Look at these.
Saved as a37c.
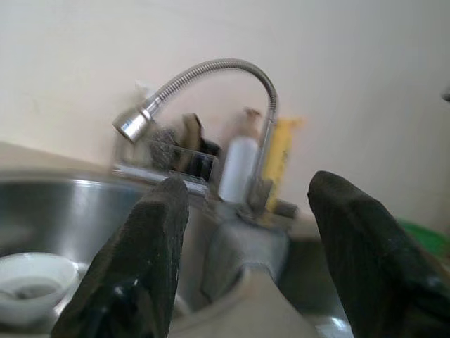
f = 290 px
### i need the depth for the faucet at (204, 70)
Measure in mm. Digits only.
418

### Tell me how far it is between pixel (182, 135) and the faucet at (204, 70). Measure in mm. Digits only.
187

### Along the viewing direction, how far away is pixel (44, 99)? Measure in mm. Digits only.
623

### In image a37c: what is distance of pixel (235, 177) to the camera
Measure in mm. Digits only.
575

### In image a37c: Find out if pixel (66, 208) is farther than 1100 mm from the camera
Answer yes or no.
No.

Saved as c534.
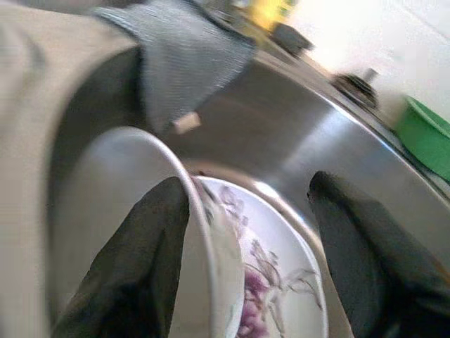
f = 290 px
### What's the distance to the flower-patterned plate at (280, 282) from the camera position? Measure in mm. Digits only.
276

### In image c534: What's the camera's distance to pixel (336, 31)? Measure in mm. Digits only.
420

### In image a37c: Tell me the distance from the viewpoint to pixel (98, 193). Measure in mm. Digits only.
521

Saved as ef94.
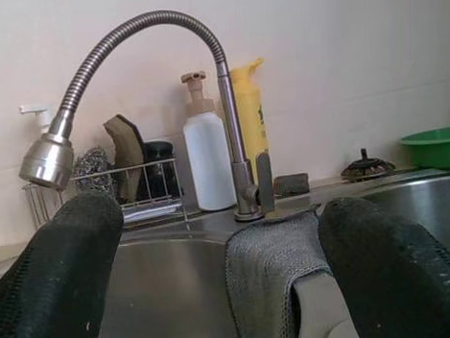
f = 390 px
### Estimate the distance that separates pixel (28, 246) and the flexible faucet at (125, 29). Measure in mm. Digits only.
371

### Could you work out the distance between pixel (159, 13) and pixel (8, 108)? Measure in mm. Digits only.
288

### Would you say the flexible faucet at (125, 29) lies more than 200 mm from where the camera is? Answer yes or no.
Yes.

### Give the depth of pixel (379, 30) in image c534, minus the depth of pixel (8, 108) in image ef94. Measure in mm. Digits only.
-150

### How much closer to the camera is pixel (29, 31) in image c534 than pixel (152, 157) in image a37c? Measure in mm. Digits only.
438

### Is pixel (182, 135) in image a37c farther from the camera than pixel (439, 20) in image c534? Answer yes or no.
Yes.

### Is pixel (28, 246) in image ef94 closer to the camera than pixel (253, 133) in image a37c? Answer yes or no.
Yes.

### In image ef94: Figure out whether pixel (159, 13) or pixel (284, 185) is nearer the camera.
pixel (159, 13)

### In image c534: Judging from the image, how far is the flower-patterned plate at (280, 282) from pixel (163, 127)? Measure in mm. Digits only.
193

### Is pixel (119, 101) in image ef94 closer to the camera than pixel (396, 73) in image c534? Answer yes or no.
No.

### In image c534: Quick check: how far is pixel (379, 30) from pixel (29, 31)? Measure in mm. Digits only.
426

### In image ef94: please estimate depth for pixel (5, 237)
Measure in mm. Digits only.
570

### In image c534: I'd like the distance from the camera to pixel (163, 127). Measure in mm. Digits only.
293

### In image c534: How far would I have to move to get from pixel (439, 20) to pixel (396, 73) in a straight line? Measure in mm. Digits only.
74

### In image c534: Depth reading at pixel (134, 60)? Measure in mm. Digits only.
203

